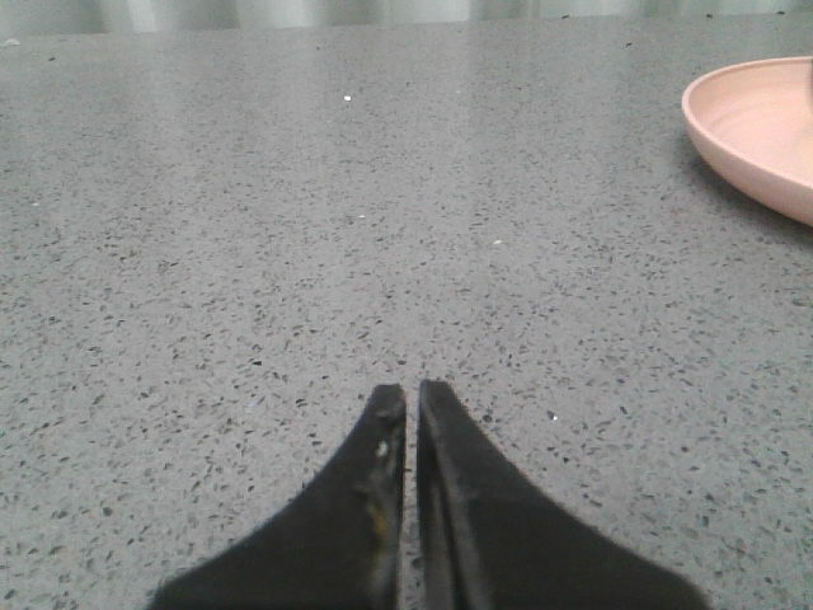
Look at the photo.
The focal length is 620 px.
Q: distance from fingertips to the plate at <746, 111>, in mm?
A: 322 millimetres
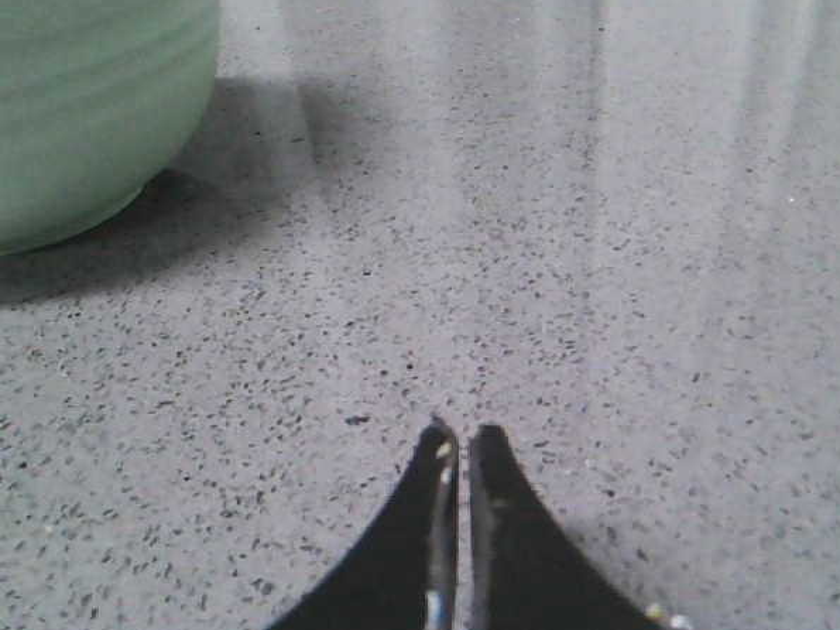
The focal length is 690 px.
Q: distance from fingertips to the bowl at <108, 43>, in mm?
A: 166 millimetres
